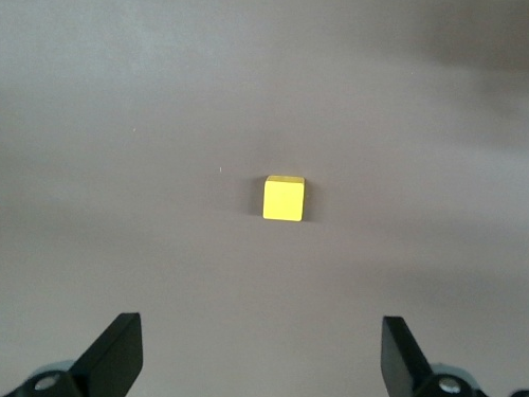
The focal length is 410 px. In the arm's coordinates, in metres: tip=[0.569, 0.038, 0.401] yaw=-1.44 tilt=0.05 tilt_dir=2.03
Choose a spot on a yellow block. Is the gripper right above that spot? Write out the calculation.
Yellow block: pixel (284, 191)
Spot straight below the gripper: (294, 188)
Error right in the picture ≈ -0.014 m
Error up in the picture ≈ -0.003 m
Picture right, in the arm's axes = (cos(yaw), sin(yaw)) = (cos(-1.44), sin(-1.44)) = (0.130, -0.991)
Picture up, in the arm's axes = (-sin(yaw), cos(yaw)) = (0.991, 0.130)
Move = error right * picture right + error up * picture up = -0.014 * (0.130, -0.991) + (-0.003) * (0.991, 0.130) = (-0.005, 0.013) m
New position = tip + move = (0.569, 0.038) + (-0.005, 0.013) = (0.564, 0.051) m
Length of the move = sqrt((-0.005)^2 + 0.013^2) = 0.014 m
Lined up (within 0.02 m)? 0.014 < 0.02, so yes
